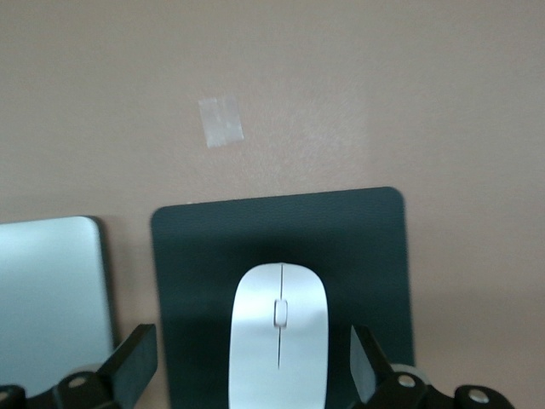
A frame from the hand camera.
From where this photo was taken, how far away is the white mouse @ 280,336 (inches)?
About 7.5in from the camera.
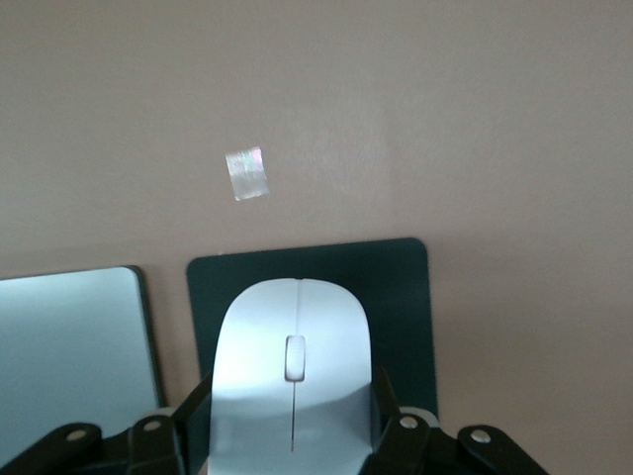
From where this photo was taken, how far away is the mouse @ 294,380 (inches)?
About 5.4in from the camera.
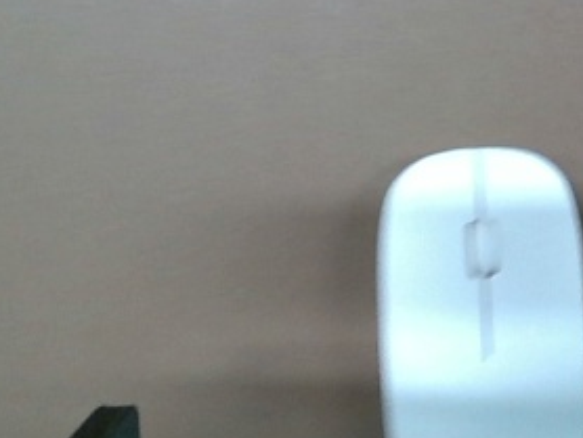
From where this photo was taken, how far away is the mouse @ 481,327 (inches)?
About 9.2in from the camera.
